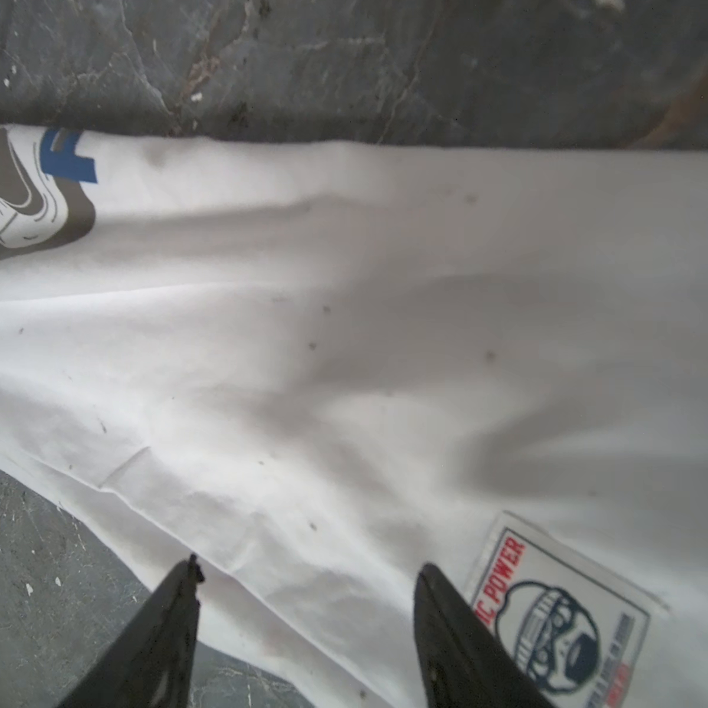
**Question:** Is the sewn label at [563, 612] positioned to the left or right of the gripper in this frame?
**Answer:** Horizontally, the sewn label at [563, 612] is offset from the gripper to the right.

